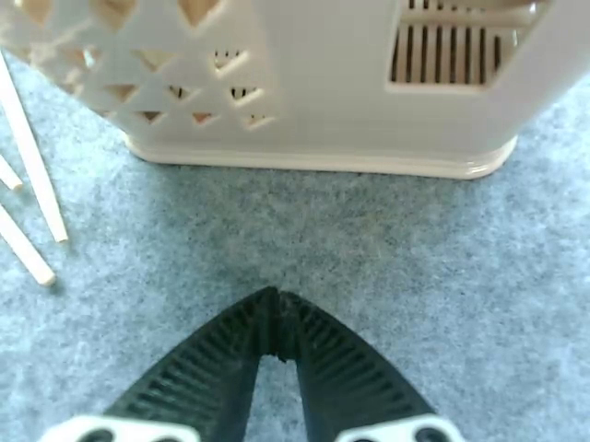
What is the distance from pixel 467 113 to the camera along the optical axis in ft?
0.339

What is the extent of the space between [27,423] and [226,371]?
9.9cm

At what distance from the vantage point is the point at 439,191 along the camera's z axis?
0.145 meters

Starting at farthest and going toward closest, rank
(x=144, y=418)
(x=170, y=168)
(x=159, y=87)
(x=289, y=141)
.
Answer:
1. (x=170, y=168)
2. (x=289, y=141)
3. (x=159, y=87)
4. (x=144, y=418)

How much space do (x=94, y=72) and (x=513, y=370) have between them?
146 millimetres

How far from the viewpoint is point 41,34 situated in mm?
86

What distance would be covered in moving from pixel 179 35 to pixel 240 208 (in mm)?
76

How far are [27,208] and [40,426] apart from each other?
78 mm

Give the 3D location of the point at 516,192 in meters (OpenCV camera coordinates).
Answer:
(0.072, -0.010, 0.143)

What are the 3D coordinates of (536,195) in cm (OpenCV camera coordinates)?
(7.9, -0.9, 14.2)

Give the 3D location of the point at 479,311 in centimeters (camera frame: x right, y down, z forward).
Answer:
(5.7, 3.0, 13.6)

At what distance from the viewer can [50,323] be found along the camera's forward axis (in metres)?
0.148

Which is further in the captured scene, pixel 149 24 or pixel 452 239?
pixel 452 239

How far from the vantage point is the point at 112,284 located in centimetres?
14.9

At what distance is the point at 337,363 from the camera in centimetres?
9.6

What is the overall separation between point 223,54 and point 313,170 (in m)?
0.065

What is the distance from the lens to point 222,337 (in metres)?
0.103

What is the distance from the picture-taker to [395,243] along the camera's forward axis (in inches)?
5.63

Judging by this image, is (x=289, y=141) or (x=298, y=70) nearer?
(x=298, y=70)

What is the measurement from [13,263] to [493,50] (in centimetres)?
19.0

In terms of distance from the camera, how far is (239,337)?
0.104m

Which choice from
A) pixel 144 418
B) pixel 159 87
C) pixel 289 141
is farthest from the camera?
pixel 289 141

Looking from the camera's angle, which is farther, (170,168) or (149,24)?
(170,168)
